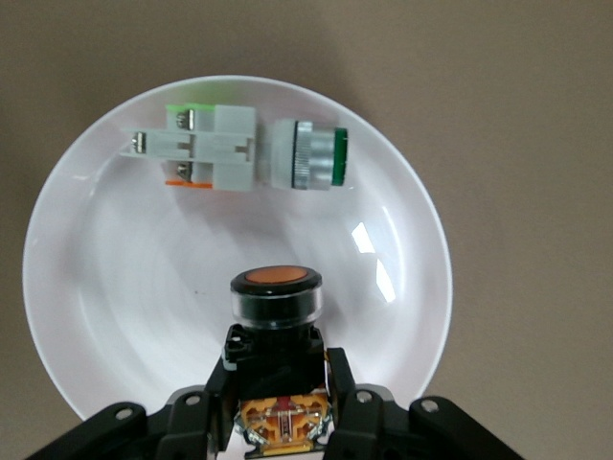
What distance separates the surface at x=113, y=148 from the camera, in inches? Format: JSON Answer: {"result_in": 6.2}
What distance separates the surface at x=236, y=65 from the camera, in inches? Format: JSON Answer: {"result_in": 6.3}
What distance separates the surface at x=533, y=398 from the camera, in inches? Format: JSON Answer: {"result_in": 7.3}
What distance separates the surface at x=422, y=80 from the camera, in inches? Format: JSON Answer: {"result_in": 6.3}
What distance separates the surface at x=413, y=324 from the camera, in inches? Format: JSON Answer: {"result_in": 6.7}
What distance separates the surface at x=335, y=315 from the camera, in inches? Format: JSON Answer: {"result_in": 6.9}
